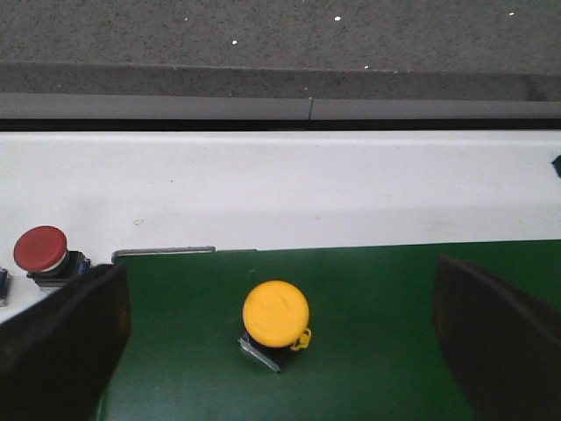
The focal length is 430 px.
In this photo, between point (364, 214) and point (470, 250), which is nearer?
point (470, 250)

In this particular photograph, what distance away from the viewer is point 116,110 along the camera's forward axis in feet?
1.552

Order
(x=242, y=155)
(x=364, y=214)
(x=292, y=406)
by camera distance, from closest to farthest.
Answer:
(x=292, y=406) → (x=364, y=214) → (x=242, y=155)

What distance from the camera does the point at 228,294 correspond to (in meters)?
0.325

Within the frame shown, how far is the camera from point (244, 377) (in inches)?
11.64

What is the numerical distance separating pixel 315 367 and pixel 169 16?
0.369m

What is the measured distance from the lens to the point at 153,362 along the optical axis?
0.977 feet

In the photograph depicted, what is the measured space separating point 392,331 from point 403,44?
294 millimetres

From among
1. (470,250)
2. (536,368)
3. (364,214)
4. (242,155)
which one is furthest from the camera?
(242,155)

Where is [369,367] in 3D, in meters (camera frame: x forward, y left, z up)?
(0.304, -0.062, -0.124)

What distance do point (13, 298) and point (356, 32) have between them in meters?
0.418

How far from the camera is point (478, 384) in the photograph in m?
0.083

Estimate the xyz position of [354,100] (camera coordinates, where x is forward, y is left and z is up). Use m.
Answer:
(0.477, -0.081, 0.100)

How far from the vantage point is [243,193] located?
1.489 ft

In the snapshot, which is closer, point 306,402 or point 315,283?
point 306,402

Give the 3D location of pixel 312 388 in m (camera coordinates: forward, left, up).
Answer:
(0.294, -0.021, -0.135)

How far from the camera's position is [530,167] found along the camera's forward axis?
0.497m

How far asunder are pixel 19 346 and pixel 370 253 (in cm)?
30.8

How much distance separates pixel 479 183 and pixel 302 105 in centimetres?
21.5

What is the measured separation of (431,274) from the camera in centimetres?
34.4

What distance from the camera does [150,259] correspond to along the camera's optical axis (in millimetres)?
335

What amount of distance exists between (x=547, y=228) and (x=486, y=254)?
0.484 feet

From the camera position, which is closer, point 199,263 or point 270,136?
point 199,263
